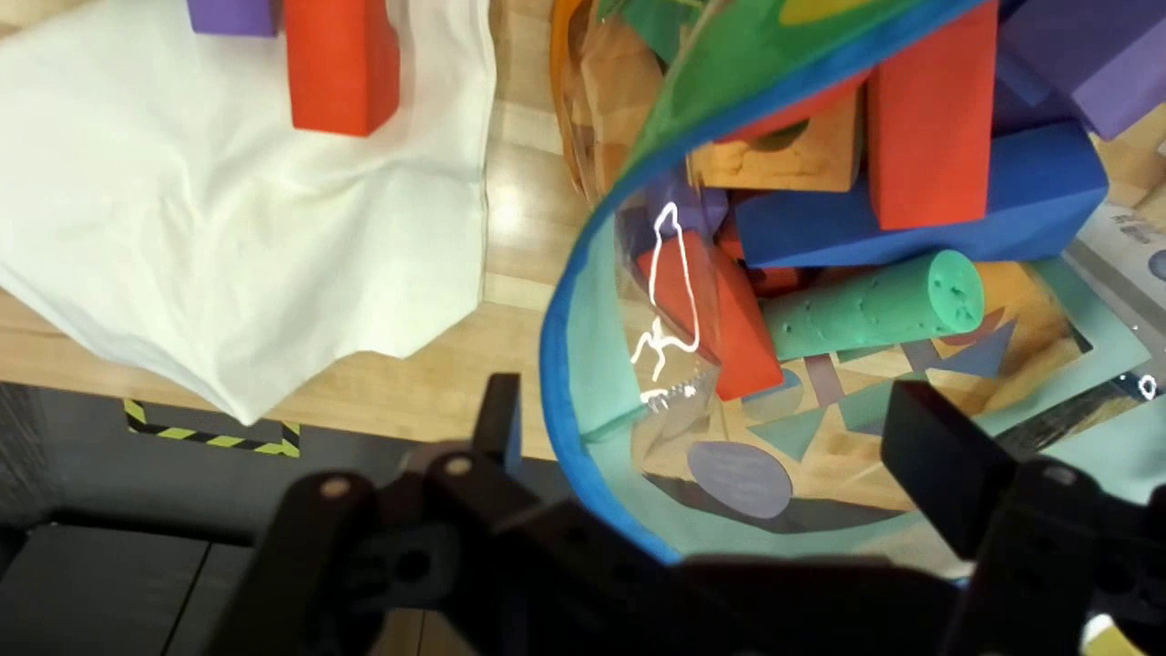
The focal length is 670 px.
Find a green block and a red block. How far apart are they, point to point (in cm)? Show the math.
Green block: at (866, 306), depth ≈ 32.0 cm
Red block: at (714, 314), depth ≈ 34.6 cm
Gap across the image ≈ 6.8 cm
Depth gap = 34.6 − 32.0 = 2.6 cm
Straight-line distance = √(gap across the image² + depth gap²) = √(6.8² + 2.6²) = 7.3 cm
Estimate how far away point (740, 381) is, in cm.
37.8
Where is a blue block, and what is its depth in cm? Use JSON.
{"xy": [920, 243], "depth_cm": 30.4}
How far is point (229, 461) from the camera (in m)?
2.067
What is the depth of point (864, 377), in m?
0.381
